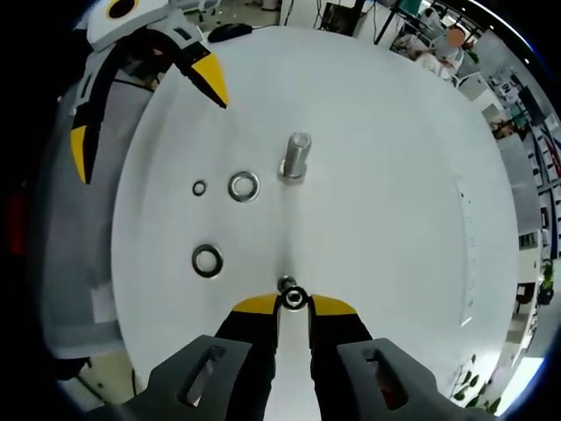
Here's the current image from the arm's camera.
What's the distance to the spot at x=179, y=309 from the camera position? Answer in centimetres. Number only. 16.3
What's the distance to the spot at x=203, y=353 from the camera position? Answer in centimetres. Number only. 4.7
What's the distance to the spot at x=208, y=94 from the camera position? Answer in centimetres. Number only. 11.4
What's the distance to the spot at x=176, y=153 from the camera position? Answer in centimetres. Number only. 20.0
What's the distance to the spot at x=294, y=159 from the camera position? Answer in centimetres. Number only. 16.1
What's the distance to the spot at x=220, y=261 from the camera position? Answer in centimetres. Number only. 17.9
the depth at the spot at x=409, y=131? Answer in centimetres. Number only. 24.8
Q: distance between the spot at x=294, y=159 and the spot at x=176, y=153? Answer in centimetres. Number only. 15.7
